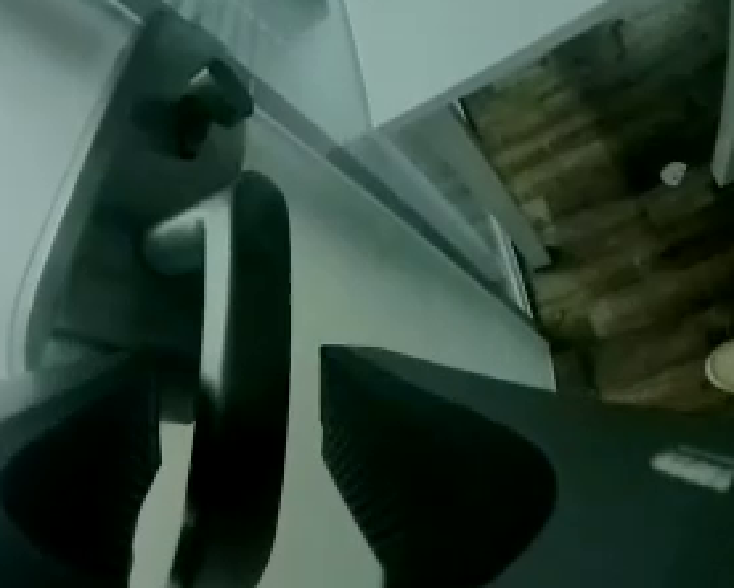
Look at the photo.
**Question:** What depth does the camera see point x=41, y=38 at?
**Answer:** 5.2 in.

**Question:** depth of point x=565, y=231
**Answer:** It's 41.0 in away.

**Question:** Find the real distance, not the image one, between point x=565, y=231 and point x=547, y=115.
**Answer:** Around 14.3 in.

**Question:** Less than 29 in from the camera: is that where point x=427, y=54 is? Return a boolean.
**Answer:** True

